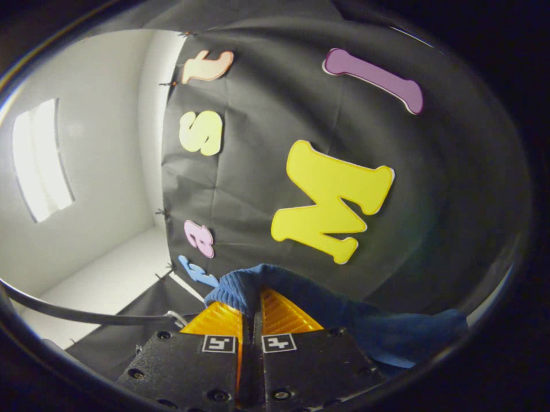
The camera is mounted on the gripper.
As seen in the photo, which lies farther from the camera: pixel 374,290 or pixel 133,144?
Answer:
Pixel 133,144.
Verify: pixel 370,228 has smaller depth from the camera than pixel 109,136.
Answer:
Yes.
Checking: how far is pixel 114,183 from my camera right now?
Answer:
~1414mm.
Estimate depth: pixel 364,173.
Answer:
~419mm.
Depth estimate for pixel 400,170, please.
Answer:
~373mm.
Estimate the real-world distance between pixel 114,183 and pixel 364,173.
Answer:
~2171mm.
